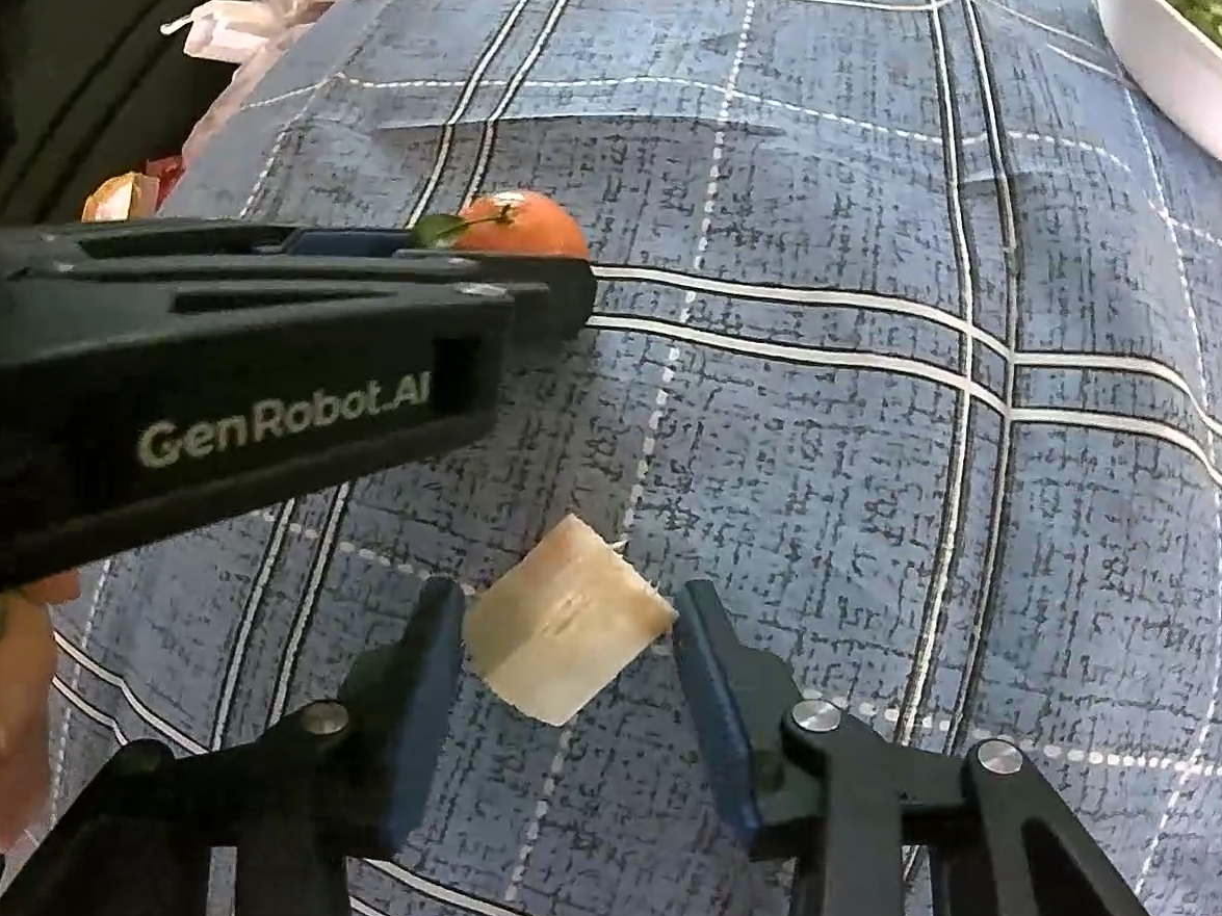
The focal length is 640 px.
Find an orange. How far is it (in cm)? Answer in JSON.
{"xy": [534, 227], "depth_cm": 13.7}
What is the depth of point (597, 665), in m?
0.110
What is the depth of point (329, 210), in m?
0.188
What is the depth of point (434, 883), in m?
0.115
